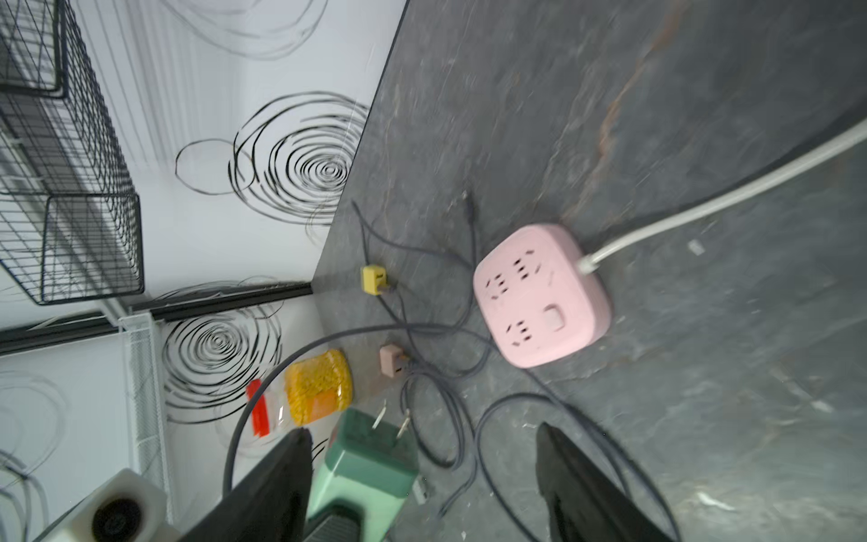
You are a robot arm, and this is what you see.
Q: How far must the arm move sideways so the gripper is aligned with the pink power strip?
A: 9.3 centimetres right
Q: How far must the end effector move forward until its tips are level with the pink power strip?
A: approx. 13.7 centimetres
